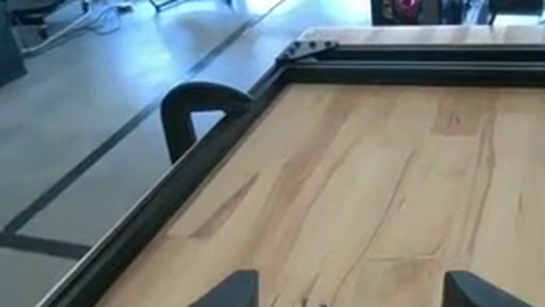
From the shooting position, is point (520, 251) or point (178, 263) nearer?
point (520, 251)

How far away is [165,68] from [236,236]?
2772mm

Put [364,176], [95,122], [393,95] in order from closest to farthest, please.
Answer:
[364,176] → [393,95] → [95,122]

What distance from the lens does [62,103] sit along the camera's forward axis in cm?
300.3

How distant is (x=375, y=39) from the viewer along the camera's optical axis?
2.575ft

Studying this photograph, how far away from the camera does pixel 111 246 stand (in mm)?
476

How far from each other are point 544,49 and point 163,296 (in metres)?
0.475

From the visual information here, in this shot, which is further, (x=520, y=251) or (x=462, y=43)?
(x=462, y=43)

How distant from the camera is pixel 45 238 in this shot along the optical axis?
6.547ft

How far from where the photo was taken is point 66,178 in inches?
91.85

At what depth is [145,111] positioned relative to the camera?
274.9 cm

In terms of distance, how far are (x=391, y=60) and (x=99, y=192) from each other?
1696 mm

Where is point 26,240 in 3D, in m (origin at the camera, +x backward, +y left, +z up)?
(-2.004, 0.781, -0.278)

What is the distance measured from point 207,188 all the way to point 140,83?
2.572 m

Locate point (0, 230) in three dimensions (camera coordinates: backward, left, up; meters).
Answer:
(-2.090, 0.897, -0.258)

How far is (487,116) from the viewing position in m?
0.588

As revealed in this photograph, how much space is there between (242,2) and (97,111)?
1.430 metres

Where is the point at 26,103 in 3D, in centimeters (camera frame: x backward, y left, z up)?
(-308.5, 118.6, 23.8)

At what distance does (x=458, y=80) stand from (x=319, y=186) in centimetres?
22.3

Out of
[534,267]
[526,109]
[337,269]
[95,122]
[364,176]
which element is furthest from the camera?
[95,122]

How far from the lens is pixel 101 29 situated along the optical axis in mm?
3916

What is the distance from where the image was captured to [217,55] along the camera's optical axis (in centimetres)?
320.4

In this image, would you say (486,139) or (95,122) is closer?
(486,139)
